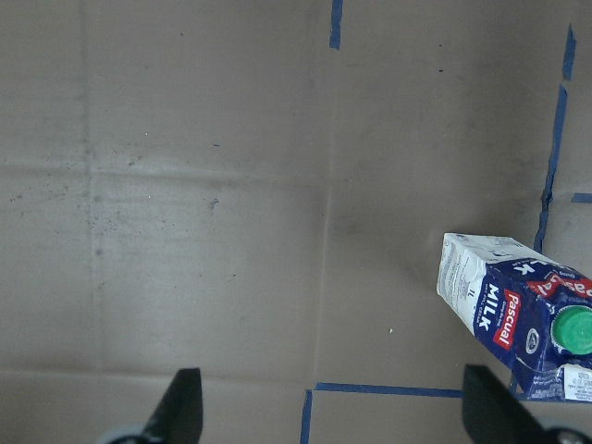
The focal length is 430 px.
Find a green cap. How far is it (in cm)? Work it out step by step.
Position in the image: (572, 324)
Opposite edges: (571, 306), (571, 351)
Size in pixels = 351 - 306 = 45 px
Real size ≈ 3.0 cm
Distance from the camera = focal length · real size / size in pixels = 430 · 3.0 / 45 = 28.7 cm
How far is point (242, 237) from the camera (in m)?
0.463
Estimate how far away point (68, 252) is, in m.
0.466
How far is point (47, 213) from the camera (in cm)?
45.7
